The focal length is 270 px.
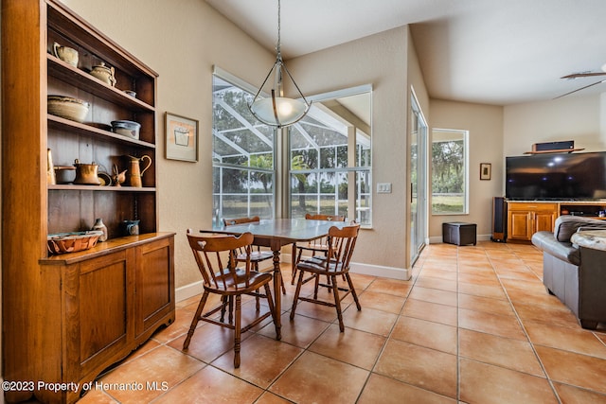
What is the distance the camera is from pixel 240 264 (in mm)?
2955

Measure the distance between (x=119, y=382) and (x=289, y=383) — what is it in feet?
3.16

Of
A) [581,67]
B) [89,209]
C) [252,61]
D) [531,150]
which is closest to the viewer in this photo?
[89,209]

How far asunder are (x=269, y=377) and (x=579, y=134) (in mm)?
7620

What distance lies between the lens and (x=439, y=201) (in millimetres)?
6270

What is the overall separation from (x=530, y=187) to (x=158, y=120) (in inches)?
276

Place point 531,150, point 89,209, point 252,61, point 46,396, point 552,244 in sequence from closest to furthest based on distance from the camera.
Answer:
point 46,396, point 89,209, point 552,244, point 252,61, point 531,150

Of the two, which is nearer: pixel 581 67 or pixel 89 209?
pixel 89 209

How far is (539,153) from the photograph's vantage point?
5.83 m

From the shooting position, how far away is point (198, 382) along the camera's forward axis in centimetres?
155

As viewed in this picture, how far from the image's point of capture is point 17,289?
4.63ft

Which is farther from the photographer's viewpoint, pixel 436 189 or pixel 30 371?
pixel 436 189

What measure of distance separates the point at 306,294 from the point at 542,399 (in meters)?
1.91

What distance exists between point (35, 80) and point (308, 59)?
3.44 meters

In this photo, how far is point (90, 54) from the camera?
1.93m

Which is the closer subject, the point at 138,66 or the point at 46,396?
the point at 46,396

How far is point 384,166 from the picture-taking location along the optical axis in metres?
3.52

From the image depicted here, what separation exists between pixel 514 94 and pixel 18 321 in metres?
7.68

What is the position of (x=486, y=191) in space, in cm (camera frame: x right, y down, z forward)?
(419, -24, 629)

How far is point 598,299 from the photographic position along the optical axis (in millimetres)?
2111

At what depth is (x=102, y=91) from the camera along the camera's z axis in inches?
75.1

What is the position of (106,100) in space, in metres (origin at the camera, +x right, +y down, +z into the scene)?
(-1.48, -0.76, 2.07)

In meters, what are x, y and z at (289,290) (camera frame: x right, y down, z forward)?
(-0.15, 0.99, 3.04)
